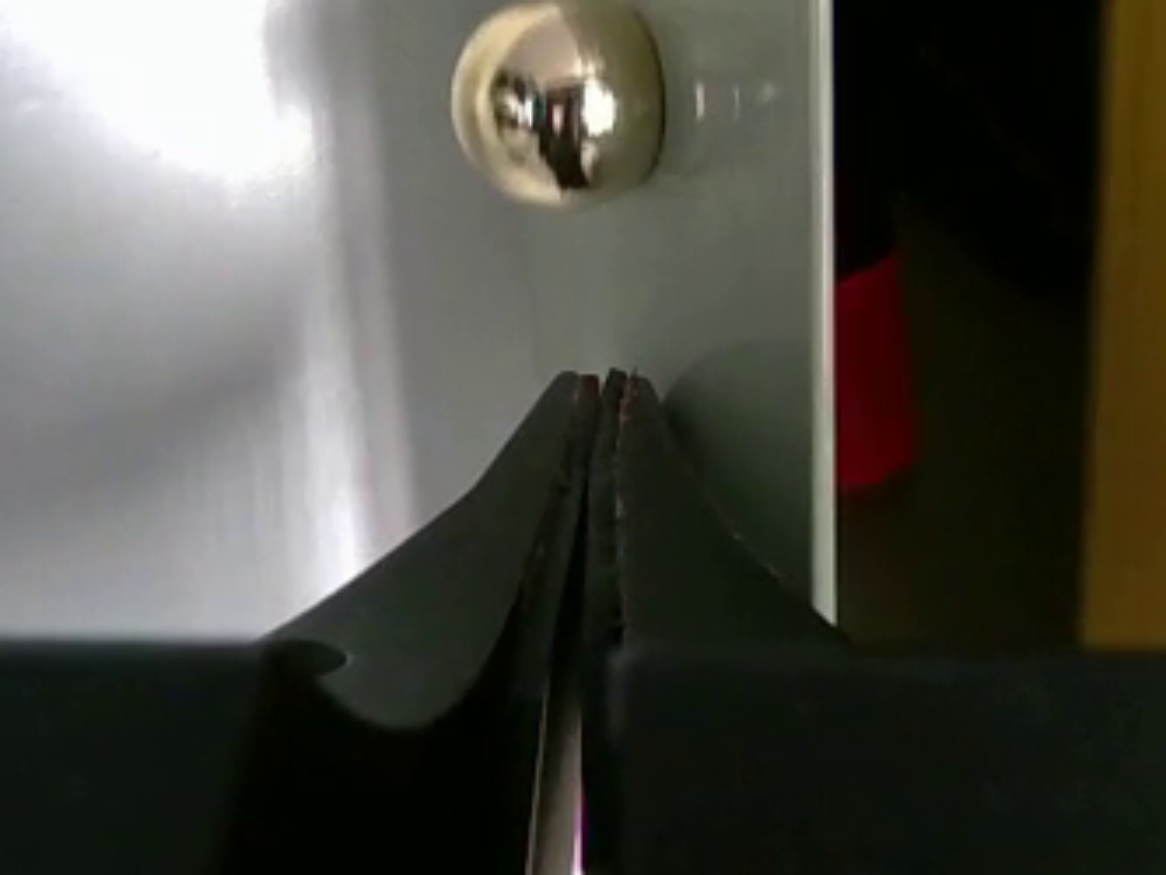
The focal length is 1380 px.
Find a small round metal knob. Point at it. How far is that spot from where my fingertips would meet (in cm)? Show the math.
Where the fingertips would meet: pixel (601, 405), depth ≈ 14.9 cm
Small round metal knob: pixel (561, 92), depth ≈ 13.3 cm
Forward = object depth - fingertip depth = 13.3 - 14.9 = -1.6 cm
Right of the fingertips ≈ -0.3 cm
Down from the fingertips ≈ -3.2 cm
Total distance = sqrt(forward^2 + right^2 + down^2) = sqrt((-1.6)^2 + (-0.3)^2 + (-3.2)^2) = 3.6 cm
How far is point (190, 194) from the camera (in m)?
0.184
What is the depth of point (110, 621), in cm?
19.0
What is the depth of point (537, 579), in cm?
9.2
